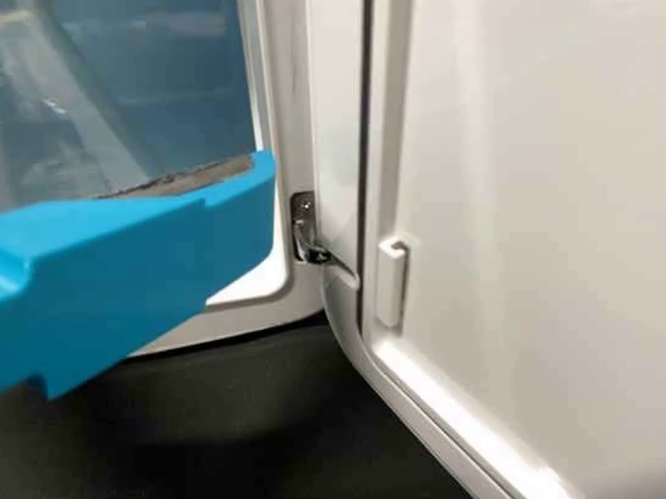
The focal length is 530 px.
**Tell me the distance from the camera to the point at (91,95).**
32.5 cm

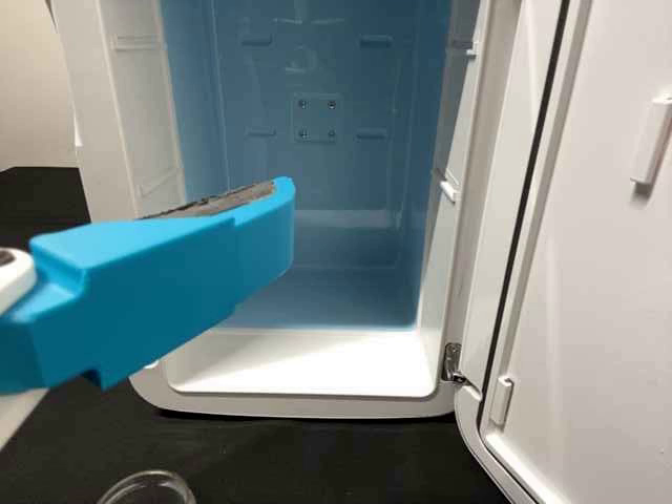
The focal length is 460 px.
**Tell me the distance from the camera to the point at (505,370).**
29.9 cm

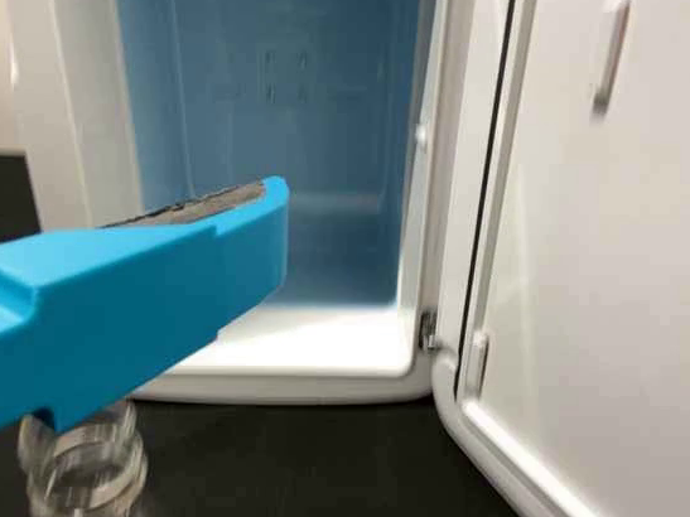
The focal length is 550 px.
**Tell me the distance from the camera to the point at (496,511).**
33.3 cm

